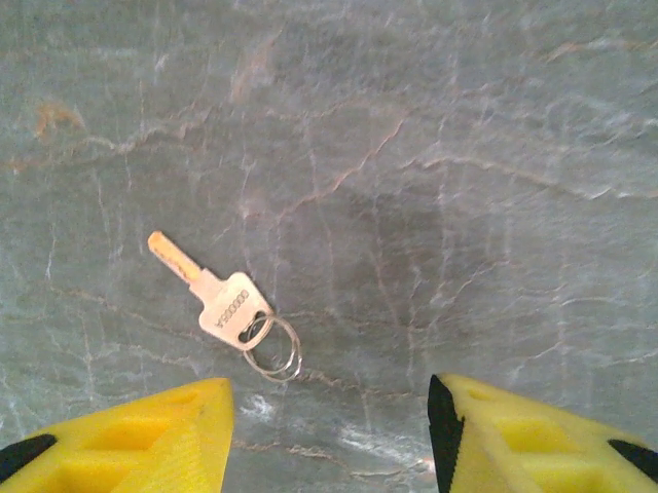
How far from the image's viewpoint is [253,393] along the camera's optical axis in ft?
0.462

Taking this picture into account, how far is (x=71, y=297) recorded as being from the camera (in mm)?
149

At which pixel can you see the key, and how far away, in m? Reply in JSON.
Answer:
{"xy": [211, 293], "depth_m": 0.139}

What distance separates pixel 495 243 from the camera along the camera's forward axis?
0.125 meters

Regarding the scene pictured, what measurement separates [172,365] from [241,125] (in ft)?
0.288

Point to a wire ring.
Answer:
(272, 348)

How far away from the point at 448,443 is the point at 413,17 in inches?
4.64

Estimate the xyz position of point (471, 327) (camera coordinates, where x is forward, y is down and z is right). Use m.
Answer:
(0.127, 0.025, 0.047)

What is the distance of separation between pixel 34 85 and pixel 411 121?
13.5 cm

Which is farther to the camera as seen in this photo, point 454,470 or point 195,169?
point 195,169

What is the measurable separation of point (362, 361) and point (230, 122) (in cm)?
9.1

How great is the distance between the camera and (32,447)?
0.061 metres

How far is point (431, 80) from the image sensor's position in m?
0.124

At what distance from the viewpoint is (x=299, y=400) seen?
13.8 cm

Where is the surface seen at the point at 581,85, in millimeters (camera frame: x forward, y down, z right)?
(118, -47, 76)

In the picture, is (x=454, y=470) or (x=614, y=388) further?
(x=614, y=388)

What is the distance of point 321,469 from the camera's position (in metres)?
0.139

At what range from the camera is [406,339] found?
0.430 ft
